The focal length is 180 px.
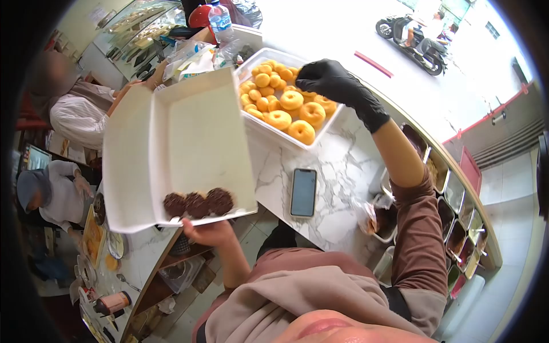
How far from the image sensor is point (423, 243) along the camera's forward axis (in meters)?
0.183

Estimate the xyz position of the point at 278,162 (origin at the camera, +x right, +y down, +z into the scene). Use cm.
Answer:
(-0.9, -4.4, 56.7)

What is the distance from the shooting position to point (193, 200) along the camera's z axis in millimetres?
286

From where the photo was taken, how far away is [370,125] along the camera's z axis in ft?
0.720

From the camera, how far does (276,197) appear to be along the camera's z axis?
21.44 inches

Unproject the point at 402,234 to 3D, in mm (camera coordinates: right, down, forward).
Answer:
(199, 96, 229)

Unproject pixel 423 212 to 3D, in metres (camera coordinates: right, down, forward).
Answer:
(0.228, 0.057, 0.211)

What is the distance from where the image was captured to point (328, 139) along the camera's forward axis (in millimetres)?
574

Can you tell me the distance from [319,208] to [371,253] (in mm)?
257

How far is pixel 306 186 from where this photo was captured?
0.535 metres

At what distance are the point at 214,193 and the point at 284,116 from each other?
11.60 inches

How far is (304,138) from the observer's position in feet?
1.461

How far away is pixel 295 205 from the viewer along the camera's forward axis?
530mm

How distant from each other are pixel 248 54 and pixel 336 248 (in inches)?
33.23

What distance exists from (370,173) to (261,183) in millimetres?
371

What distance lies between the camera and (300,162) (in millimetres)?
563

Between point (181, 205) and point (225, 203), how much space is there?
86 mm
